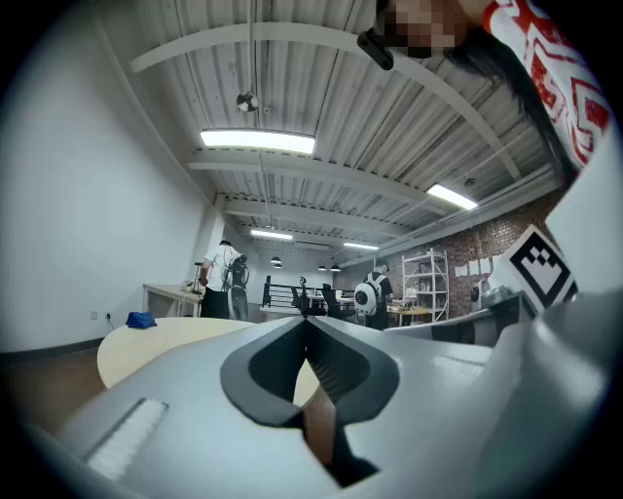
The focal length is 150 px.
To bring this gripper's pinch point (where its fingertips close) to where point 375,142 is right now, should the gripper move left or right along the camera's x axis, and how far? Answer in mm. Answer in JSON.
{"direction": "right", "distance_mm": 903}

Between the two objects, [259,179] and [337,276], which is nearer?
[259,179]

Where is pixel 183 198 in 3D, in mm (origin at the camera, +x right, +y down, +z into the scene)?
(-2212, -892, 2054)

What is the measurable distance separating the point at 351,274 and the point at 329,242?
1.389 m

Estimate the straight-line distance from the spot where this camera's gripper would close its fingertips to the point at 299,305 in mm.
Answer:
4225

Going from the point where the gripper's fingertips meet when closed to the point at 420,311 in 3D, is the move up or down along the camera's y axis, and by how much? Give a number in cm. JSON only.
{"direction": "down", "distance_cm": 95.3}

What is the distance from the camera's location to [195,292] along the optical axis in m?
1.782

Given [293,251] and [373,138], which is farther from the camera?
[293,251]

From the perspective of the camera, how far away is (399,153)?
1723 millimetres

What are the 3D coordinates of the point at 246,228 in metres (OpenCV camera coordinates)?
(-2.213, -0.722, 4.986)

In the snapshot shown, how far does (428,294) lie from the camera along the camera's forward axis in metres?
3.046

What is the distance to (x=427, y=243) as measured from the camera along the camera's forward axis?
3.381 meters

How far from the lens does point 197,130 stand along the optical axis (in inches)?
58.24

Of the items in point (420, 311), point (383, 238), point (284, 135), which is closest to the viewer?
point (284, 135)

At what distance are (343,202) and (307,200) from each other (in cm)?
82.6

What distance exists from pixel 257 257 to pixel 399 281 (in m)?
4.879

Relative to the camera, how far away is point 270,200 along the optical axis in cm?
337.0

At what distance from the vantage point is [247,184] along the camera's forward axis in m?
2.828

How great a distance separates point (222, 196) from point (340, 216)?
2976 millimetres

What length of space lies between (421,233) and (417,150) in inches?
102.32

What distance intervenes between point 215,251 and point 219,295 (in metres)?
0.520

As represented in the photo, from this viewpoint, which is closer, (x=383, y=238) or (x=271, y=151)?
(x=271, y=151)

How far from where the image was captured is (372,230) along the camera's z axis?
3732mm

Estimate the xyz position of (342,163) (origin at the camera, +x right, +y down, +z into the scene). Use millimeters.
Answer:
(529, -1354, 2100)

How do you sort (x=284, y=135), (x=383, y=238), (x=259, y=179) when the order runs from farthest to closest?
(x=383, y=238), (x=259, y=179), (x=284, y=135)

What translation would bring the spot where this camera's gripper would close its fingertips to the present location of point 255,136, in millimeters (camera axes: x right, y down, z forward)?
(-512, -1114, 1039)

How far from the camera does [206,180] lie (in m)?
2.551
